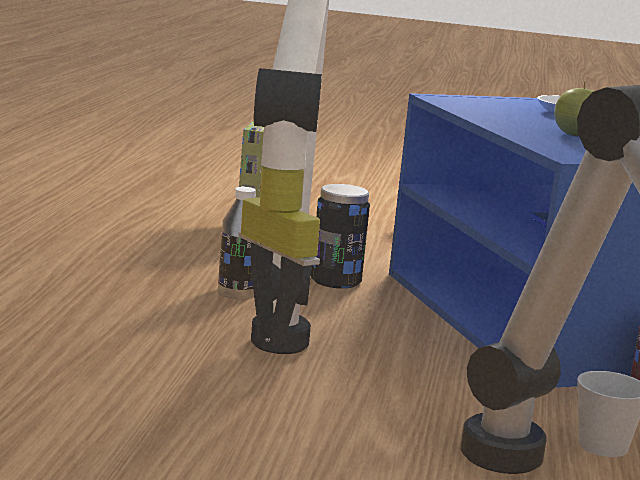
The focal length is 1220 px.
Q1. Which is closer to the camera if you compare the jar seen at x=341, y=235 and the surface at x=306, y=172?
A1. surface at x=306, y=172

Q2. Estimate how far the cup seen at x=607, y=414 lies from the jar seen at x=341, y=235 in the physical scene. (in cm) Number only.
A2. 61

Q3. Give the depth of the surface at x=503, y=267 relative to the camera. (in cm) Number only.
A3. 206

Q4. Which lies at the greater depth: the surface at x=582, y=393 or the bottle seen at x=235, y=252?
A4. bottle seen at x=235, y=252

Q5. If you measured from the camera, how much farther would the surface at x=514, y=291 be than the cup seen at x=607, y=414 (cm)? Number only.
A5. 55

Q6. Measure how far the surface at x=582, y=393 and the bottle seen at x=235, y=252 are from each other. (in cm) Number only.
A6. 60

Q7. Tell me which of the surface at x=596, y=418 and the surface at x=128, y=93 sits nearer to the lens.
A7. surface at x=596, y=418

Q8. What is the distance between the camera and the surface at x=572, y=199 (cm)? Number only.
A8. 124

